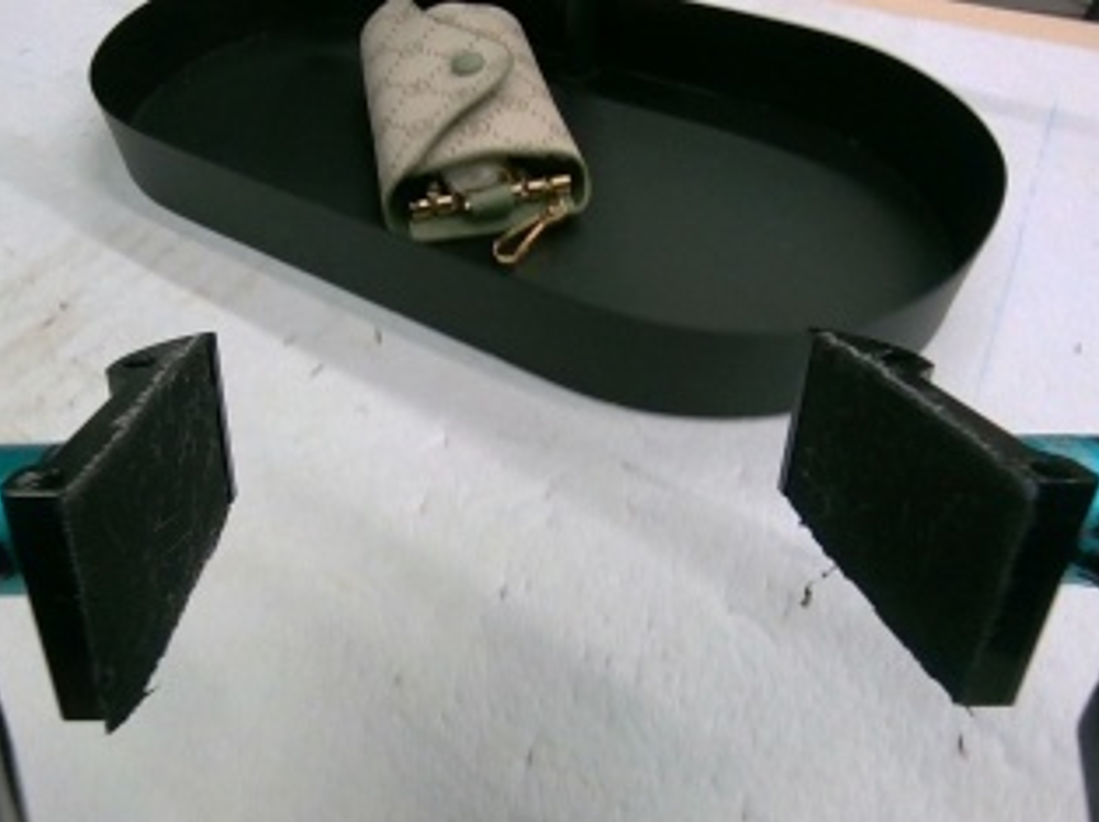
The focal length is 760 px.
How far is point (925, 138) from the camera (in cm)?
22.7
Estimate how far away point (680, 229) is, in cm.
23.2
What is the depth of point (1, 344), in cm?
21.7
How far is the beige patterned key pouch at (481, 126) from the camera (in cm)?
23.0
